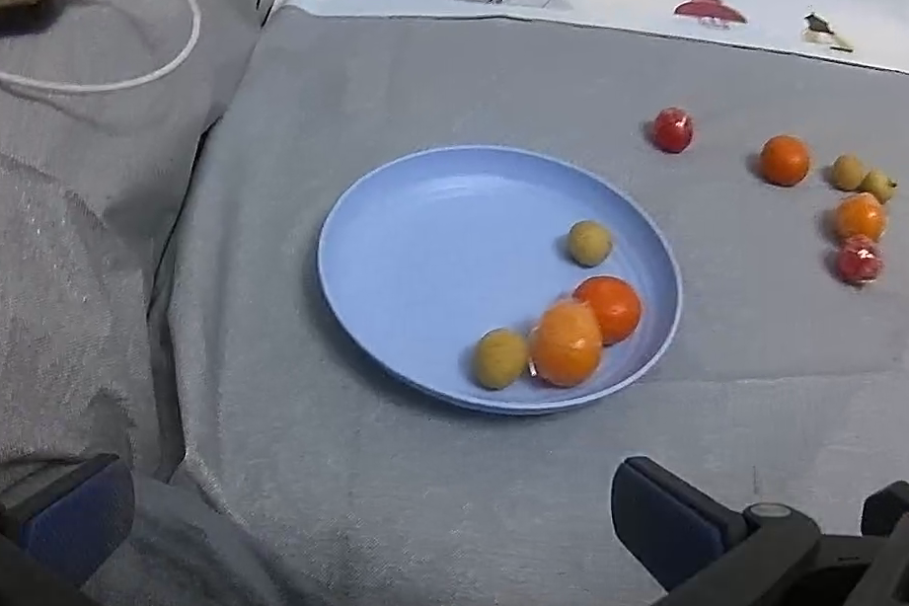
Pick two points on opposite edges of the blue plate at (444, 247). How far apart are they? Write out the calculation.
Real span ≈ 19.7 cm
Edge pixels: (319, 238), (677, 321)
Span in pixels = √((677 − 319)² + (321 − 238)²) = 367 px
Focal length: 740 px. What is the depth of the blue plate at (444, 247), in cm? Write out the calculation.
Distance = focal length × real span / span in pixels = 740 × 19.7 / 367 = 39.7 cm
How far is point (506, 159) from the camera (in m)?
0.455
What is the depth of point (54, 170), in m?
0.276
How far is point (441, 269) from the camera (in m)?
0.410
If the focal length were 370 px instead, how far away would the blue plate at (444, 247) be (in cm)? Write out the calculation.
Distance = focal length × real span / span in pixels = 370 × 19.7 / 367 = 19.9 cm
